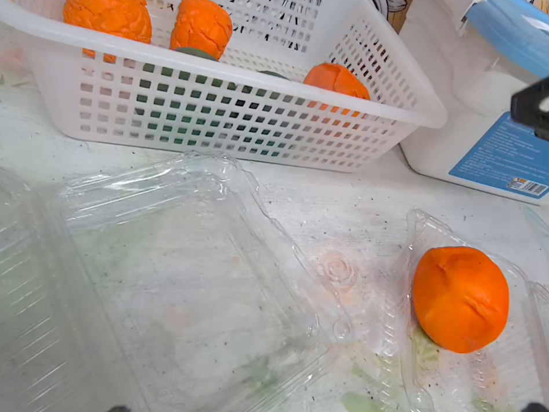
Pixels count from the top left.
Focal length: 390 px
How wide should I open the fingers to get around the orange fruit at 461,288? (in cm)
7.3 centimeters
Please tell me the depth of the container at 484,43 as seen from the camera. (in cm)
37.9 centimeters
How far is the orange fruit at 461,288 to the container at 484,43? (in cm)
22.8 centimeters
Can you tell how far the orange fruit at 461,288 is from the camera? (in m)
0.295 meters
